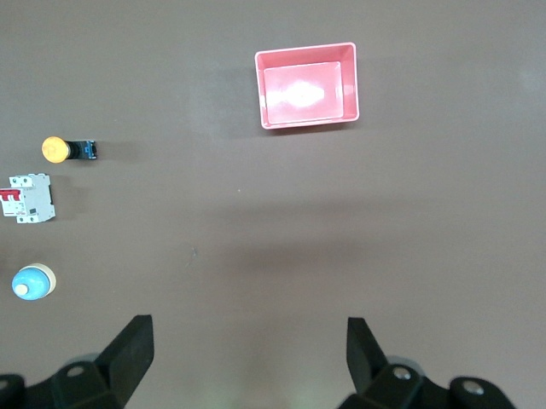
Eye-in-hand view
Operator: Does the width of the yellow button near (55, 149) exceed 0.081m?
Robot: no
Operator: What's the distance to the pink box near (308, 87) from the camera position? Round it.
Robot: around 54cm
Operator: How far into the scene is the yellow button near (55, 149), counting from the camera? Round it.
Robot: around 48cm
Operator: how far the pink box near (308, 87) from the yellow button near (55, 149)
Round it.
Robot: around 40cm
